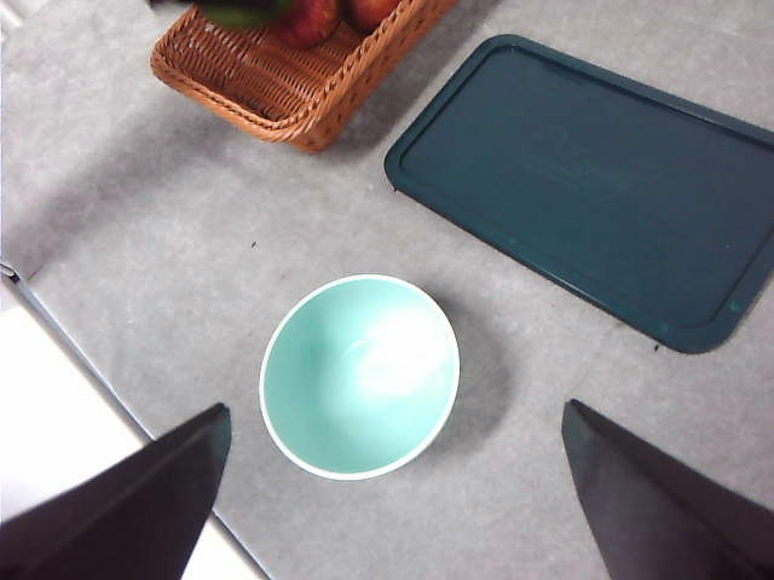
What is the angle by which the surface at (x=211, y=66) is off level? approx. 64 deg
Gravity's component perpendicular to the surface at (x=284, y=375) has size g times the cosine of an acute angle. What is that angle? approx. 66 deg
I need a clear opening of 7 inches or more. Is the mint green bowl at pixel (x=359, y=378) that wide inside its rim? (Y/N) N
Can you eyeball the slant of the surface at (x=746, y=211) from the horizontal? approx. 1 deg
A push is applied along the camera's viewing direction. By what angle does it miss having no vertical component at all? approx. 62 deg
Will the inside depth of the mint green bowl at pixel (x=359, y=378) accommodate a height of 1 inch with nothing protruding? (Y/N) Y
